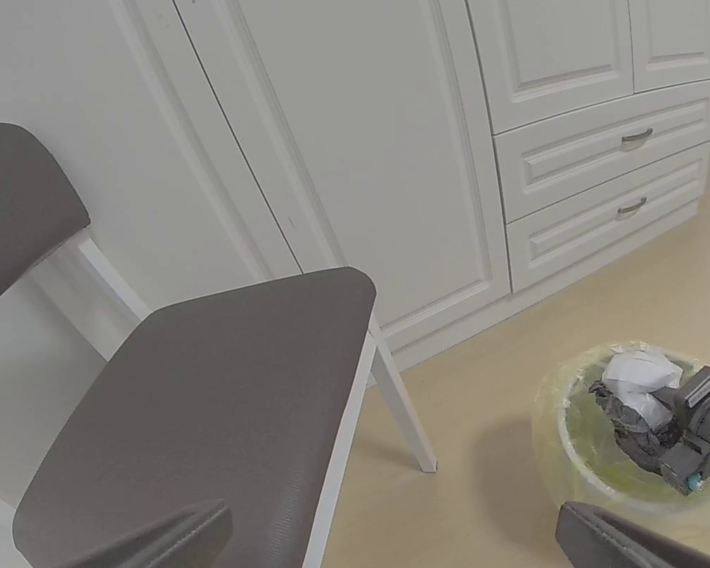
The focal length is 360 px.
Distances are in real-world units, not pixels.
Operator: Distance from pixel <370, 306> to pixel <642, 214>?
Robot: 0.883 m
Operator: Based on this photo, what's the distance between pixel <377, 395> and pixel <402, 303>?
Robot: 0.229 m
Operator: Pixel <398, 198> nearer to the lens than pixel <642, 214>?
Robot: yes
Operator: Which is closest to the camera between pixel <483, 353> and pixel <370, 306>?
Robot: pixel <370, 306>
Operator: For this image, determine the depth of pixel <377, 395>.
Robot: 0.796 m
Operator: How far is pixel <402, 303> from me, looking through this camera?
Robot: 0.724 m
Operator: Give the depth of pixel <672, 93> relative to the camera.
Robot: 0.635 m
